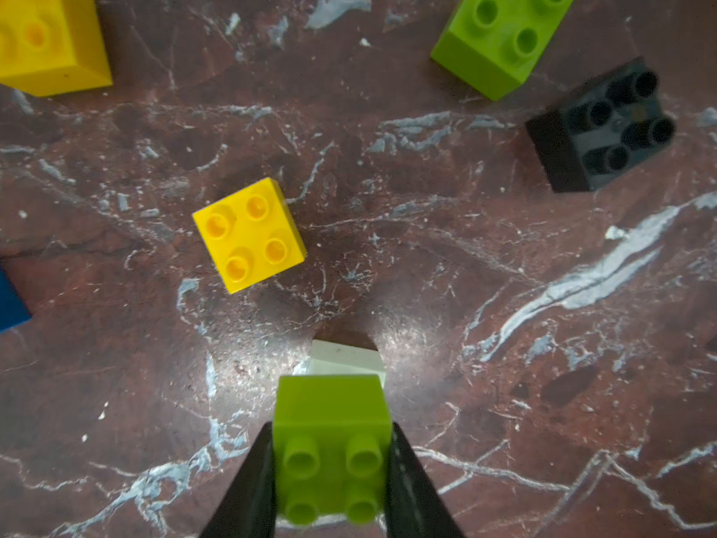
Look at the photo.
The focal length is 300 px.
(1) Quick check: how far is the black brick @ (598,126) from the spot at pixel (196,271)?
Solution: I'd say 16.4 centimetres.
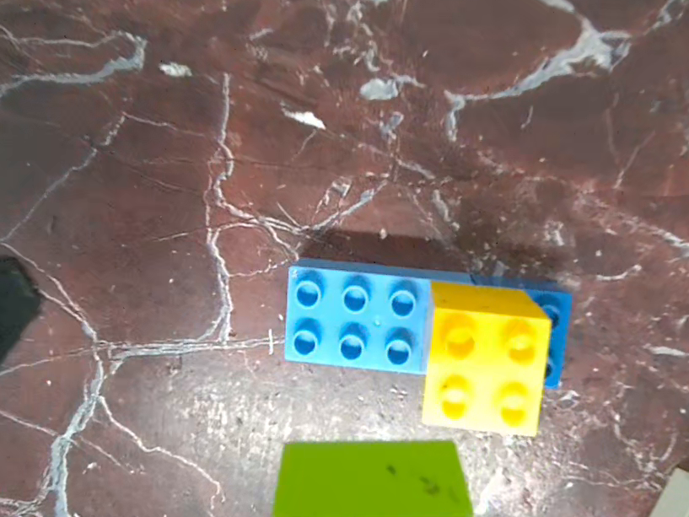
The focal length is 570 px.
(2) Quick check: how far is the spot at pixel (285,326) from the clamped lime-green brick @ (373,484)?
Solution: I'd say 13.0 centimetres.
